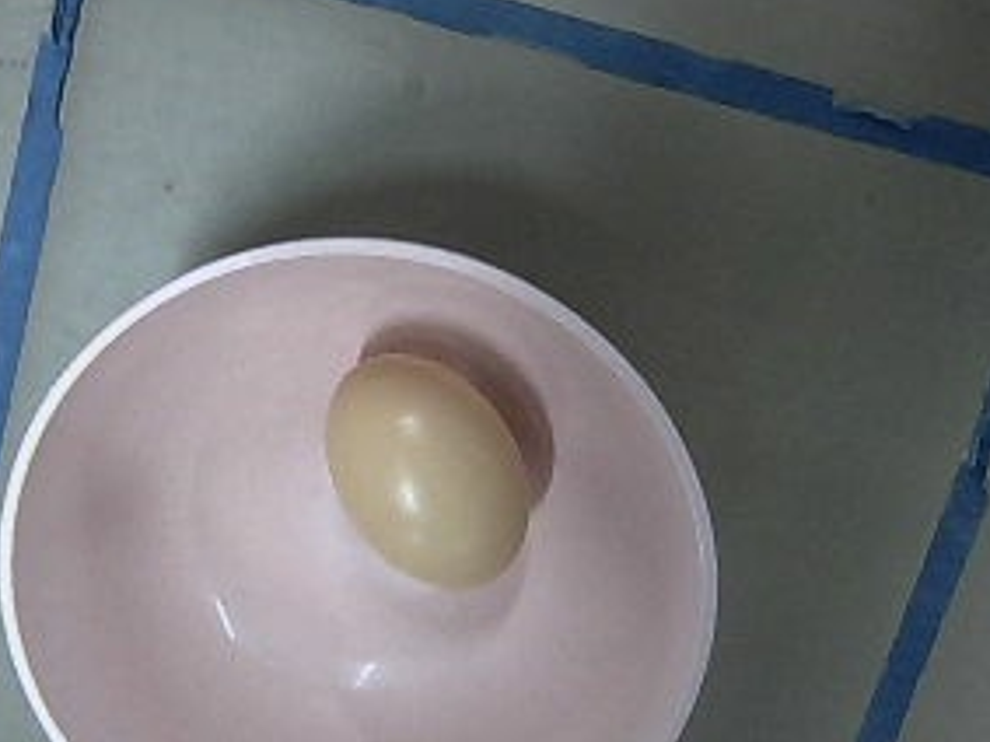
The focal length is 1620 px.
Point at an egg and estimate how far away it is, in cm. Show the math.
Position in the image: (428, 470)
Endpoints: (371, 357), (484, 582)
Apparent span = sqrt((484 - 371)**2 + (582 - 357)**2) = 252 px
Physical span ~ 5.8 cm
Distance = focal length * physical span / apparent span = 1620 * 5.8 / 252 = 37.3 cm
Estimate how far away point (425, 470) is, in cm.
36.4
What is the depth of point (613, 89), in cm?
37.6
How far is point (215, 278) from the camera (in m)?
0.320
